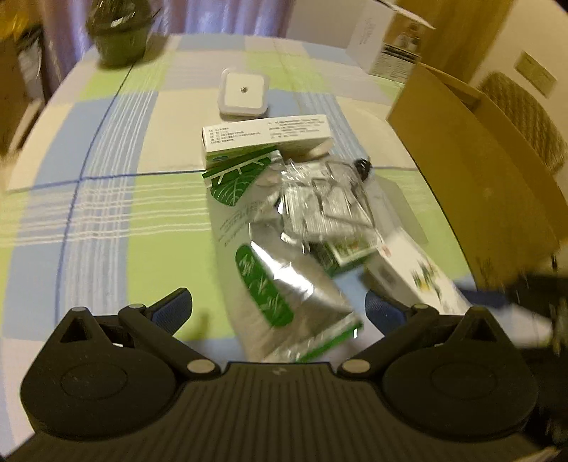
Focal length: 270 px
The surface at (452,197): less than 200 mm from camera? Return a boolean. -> False
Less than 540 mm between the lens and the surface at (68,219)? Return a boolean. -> True
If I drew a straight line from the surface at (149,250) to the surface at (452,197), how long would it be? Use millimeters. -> About 362 mm
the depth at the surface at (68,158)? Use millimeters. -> About 255 mm
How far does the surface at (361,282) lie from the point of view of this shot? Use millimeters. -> About 258 mm
